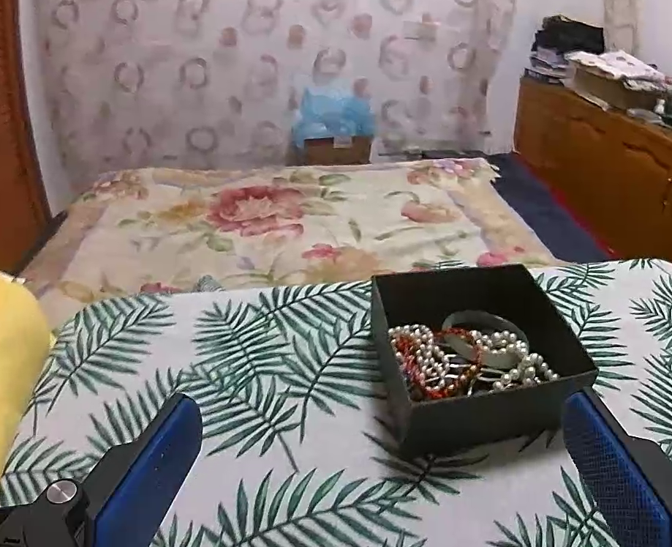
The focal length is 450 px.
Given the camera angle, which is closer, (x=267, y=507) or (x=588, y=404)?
(x=588, y=404)

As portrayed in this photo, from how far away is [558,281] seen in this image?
416mm

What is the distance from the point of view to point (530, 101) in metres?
2.028

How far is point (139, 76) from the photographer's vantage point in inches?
71.14

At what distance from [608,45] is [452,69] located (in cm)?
80.7

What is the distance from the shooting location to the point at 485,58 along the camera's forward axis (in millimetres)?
1958

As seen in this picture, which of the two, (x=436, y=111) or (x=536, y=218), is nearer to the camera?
(x=536, y=218)

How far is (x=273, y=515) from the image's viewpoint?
0.776 feet

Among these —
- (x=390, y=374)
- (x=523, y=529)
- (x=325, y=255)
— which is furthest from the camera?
(x=325, y=255)

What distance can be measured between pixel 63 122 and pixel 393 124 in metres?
1.655

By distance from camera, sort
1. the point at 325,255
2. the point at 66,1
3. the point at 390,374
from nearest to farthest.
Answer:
the point at 390,374, the point at 325,255, the point at 66,1

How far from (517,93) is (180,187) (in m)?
1.773

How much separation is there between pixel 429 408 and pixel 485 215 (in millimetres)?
1037

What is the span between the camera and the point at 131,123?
191.3 centimetres

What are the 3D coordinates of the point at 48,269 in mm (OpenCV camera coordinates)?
(-645, -6, 857)

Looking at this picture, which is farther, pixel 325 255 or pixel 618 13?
pixel 618 13

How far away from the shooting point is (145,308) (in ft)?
1.301

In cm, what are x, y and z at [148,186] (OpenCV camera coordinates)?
(-58.3, -26.4, 128.9)

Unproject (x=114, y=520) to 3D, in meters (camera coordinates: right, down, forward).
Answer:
(-0.042, 0.045, 0.066)

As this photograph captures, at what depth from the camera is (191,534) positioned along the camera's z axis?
0.732 feet

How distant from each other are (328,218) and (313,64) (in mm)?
1129

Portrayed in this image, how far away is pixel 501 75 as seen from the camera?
6.721ft

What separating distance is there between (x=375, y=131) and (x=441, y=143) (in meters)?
0.344
